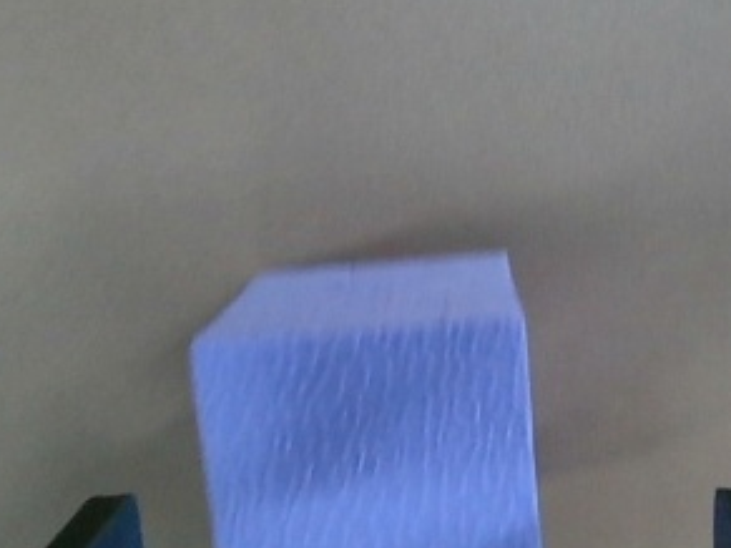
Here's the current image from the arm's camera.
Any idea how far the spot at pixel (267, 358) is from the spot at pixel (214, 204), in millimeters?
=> About 67 mm, straight-line.
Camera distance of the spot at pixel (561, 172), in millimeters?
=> Close to 226 mm.
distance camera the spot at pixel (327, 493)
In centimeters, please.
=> Close to 18.2 cm.
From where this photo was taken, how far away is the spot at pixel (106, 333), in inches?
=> It's 9.6 in away.
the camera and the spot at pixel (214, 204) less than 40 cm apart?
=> Yes.
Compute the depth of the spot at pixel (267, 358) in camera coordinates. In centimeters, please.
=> That's 17.9 cm.
